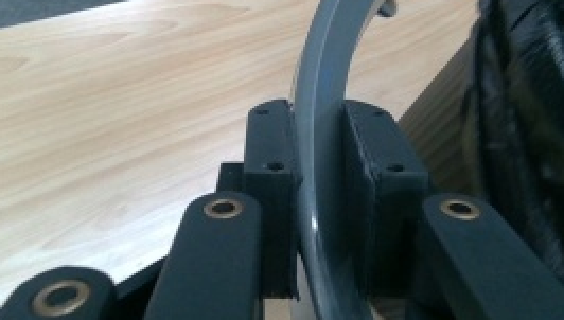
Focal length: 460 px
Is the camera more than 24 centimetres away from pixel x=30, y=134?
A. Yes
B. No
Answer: A
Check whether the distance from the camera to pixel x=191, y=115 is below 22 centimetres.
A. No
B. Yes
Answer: A
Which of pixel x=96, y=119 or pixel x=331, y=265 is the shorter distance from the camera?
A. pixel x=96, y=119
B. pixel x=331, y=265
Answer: B
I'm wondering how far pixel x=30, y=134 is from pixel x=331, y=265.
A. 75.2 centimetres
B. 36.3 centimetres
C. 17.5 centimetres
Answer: B
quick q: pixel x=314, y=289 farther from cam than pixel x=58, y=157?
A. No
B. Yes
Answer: A
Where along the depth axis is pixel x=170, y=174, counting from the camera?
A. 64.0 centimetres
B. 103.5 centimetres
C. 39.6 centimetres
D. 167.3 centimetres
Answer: C
